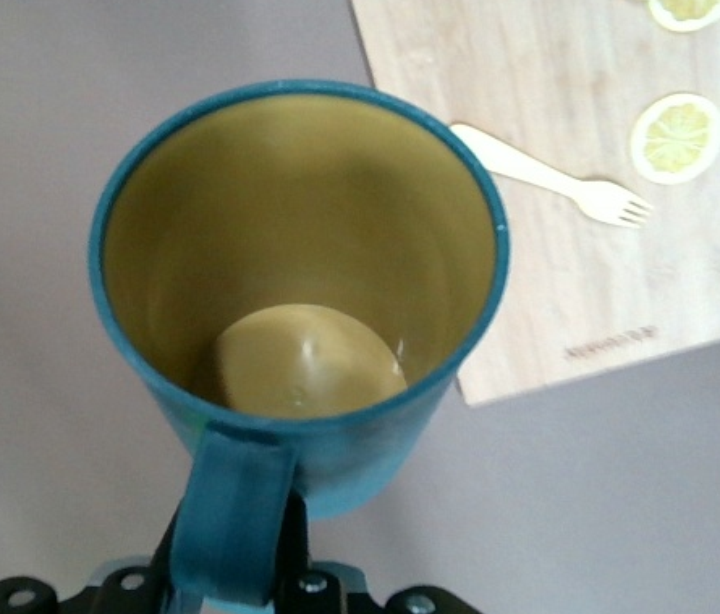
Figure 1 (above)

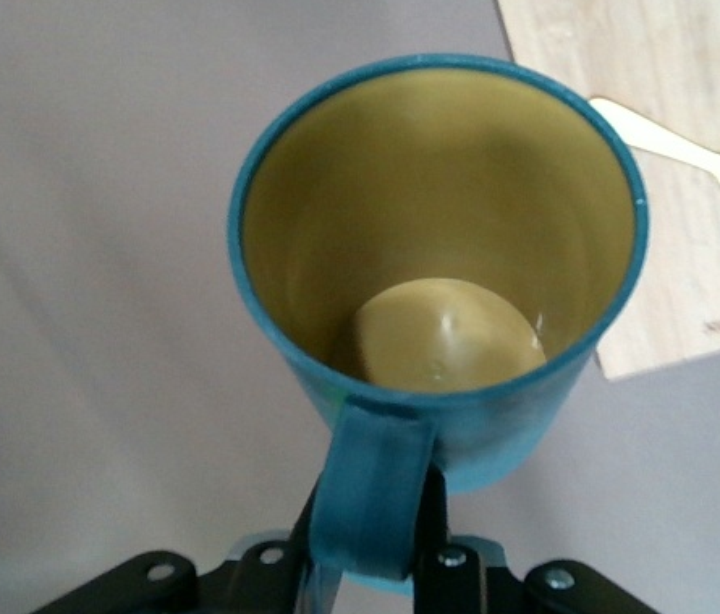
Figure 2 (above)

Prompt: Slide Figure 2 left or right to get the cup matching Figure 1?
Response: Left.

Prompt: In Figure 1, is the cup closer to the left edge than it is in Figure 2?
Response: Yes.

